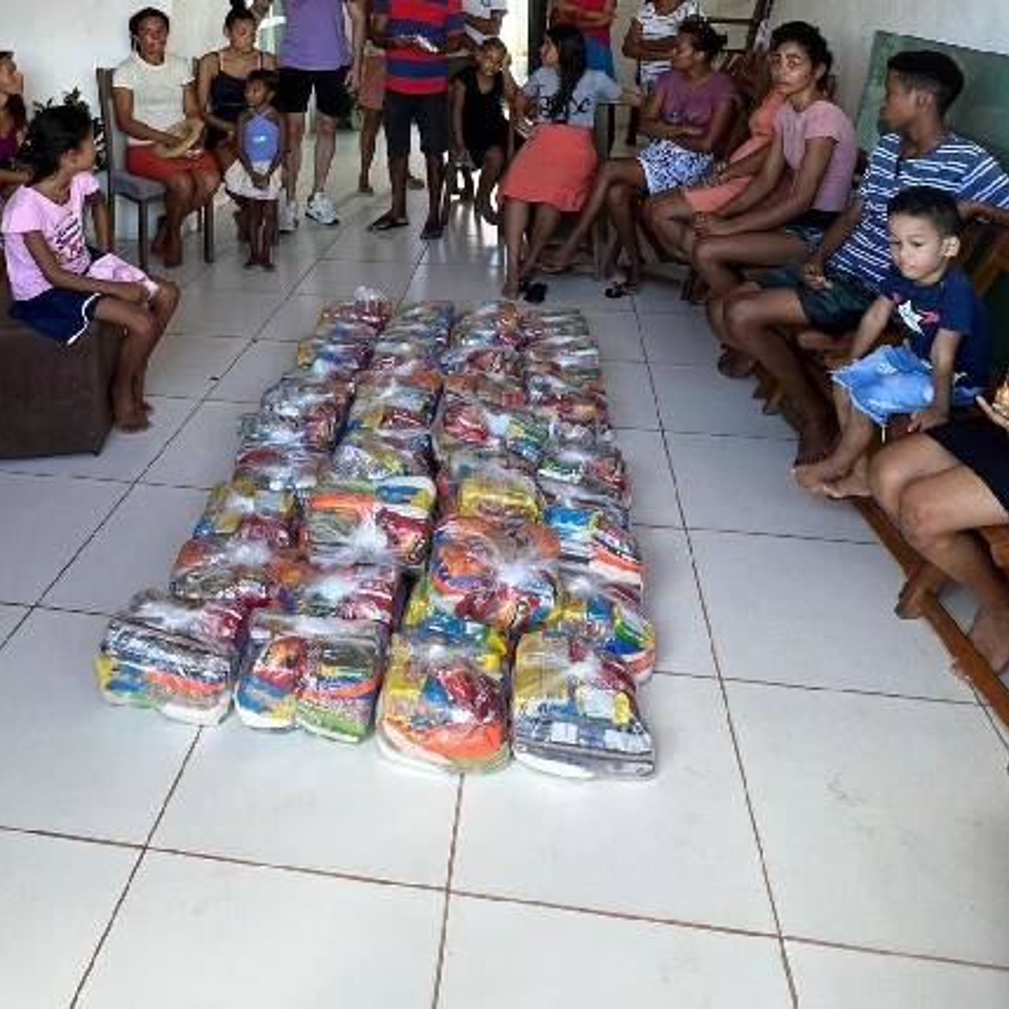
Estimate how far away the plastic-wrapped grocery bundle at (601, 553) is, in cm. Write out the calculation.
Endpoints: (546, 507), (643, 590)
Real size ≈ 27.9 cm
Apparent size = √((643 − 546)² + (590 − 507)²) = 128 px
Focal length ≈ 1100 px
Depth = focal length × real size / apparent size = 1100 × 27.9 / 128 = 239.8 cm
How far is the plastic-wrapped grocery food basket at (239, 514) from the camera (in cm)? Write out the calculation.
Endpoints: (200, 513), (298, 525)
Real size ≈ 22.1 cm
Apparent size = √((298 − 200)² + (525 − 513)²) = 99 px
Depth = focal length × real size / apparent size = 1100 × 22.1 / 99 = 245.6 cm
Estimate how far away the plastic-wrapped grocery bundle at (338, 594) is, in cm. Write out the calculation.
Endpoints: (279, 584), (402, 602)
Real size ≈ 25.1 cm
Apparent size = √((402 − 279)² + (602 − 584)²) = 124 px
Depth = focal length × real size / apparent size = 1100 × 25.1 / 124 = 222.7 cm
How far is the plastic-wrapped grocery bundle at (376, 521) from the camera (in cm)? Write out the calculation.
Endpoints: (300, 521), (433, 521)
Real size ≈ 28.6 cm
Apparent size = 433 − 300 = 133 px
Depth = focal length × real size / apparent size = 1100 × 28.6 / 133 = 236.5 cm
